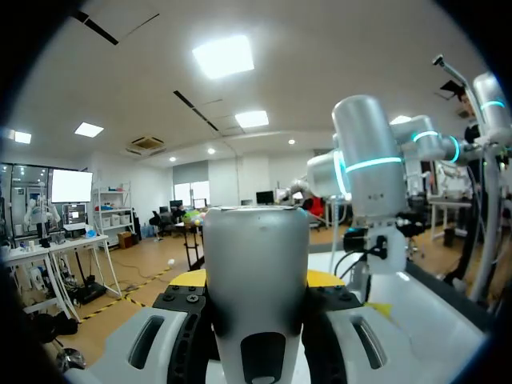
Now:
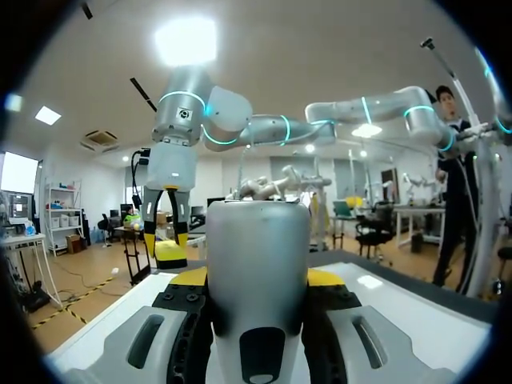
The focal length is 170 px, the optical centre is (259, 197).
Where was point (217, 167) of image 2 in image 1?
[263, 162]
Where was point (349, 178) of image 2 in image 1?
hidden
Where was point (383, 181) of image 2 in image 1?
[422, 171]
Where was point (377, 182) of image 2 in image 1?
[415, 173]
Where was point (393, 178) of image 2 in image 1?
[431, 168]
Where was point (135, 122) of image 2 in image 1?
[181, 127]
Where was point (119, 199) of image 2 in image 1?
[168, 196]
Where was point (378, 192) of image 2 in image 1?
[416, 183]
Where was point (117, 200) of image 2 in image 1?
[166, 197]
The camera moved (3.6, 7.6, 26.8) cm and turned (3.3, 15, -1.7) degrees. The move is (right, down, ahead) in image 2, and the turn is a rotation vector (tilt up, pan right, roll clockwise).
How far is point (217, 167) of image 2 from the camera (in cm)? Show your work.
Same point in image 1: (263, 162)
Lens distortion: small
Corrected for the turn = (263, 162) rotated by (-3.3, -15, 1.7) degrees = (219, 171)
Disparity in y = 171 - 167 = 4 px, too small to triangulate
Estimated depth ≈ 470.6 cm
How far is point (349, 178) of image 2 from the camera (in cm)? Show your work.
Same point in image 1: hidden, so can't triangulate
Estimated depth ≈ 460.1 cm
